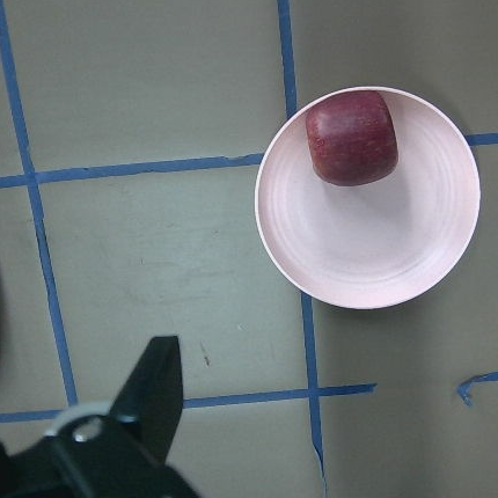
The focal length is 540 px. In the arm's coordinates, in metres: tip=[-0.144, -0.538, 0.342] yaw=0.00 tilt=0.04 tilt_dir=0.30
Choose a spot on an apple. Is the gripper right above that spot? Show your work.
Apple: pixel (352, 138)
Going straight down, the gripper lands at: (309, 190)
Offset right in the image ≈ 0.031 m
Offset up in the image ≈ 0.049 m
Image right, in the arm's axes = (cos(yaw), sin(yaw)) = (cos(0.00), sin(0.00)) = (1.000, 0.000)
Image up, in the arm's axes = (-sin(yaw), cos(yaw)) = (0.000, 1.000)
Move = offset right · image right + offset up · image up = 0.031 · (1.000, 0.000) + 0.049 · (0.000, 1.000) = (0.031, 0.049) m
New position = tip + move = (-0.144, -0.538) + (0.031, 0.049) = (-0.113, -0.489) m
Length of the move = √(0.031² + 0.049²) = 0.058 m
Lined up (within 0.02 m)? 0.058 ≥ 0.02, so no
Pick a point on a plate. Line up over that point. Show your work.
Plate: pixel (374, 256)
Going straight down, the gripper lands at: (309, 190)
Offset right in the image ≈ 0.060 m
Offset up in the image ≈ -0.063 m
Image right, in the arm's axes = (cos(yaw), sin(yaw)) = (cos(0.00), sin(0.00)) = (1.000, 0.000)
Image up, in the arm's axes = (-sin(yaw), cos(yaw)) = (0.000, 1.000)
Move = offset right · image right + offset up · image up = 0.060 · (1.000, 0.000) + (-0.063) · (0.000, 1.000) = (0.060, -0.063) m
New position = tip + move = (-0.144, -0.538) + (0.060, -0.063) = (-0.084, -0.601) m
Length of the move = √(0.060² + (-0.063)²) = 0.087 m
Lined up before moving (within 0.02 m)? 0.087 ≥ 0.02, so no
